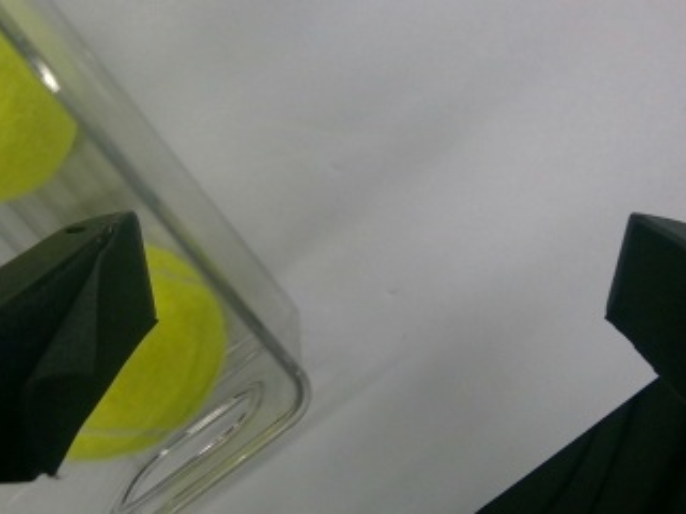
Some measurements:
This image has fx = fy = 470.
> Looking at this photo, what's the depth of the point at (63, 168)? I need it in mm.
177
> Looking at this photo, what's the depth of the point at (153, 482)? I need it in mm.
199
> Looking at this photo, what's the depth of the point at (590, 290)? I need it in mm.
206
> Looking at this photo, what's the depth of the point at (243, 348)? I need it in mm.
194
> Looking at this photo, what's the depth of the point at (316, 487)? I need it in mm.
208
